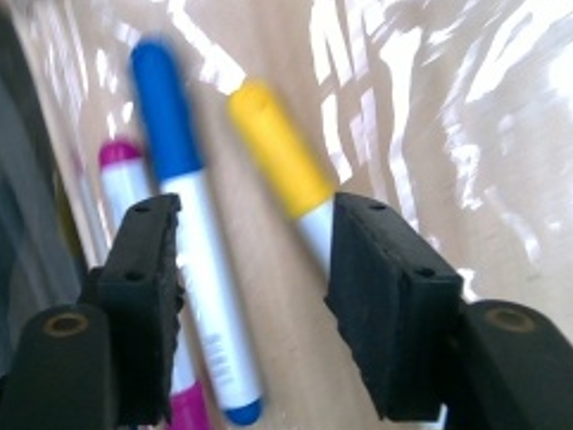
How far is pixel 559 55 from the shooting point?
0.173 metres

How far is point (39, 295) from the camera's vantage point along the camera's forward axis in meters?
0.213

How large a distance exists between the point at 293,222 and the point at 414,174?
0.043m

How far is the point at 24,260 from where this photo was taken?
210mm

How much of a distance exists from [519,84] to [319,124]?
0.063 metres

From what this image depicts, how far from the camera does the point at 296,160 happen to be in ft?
0.545

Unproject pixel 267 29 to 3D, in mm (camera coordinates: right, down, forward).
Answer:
(-7, -62, 172)

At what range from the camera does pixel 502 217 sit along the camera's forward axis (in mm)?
180

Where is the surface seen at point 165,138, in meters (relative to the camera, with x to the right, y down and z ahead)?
(-0.040, -0.025, 0.166)

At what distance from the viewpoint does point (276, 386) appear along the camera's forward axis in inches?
7.47

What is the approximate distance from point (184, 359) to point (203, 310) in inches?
0.84

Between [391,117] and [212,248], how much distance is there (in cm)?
7.3

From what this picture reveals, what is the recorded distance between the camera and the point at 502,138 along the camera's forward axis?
17.7cm

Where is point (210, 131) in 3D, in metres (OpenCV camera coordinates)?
(-0.027, -0.029, 0.177)

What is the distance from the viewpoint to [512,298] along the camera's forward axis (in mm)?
184

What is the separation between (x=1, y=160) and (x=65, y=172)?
0.045 meters

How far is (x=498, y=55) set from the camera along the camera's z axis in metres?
0.173

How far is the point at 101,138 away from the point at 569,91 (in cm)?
15.4
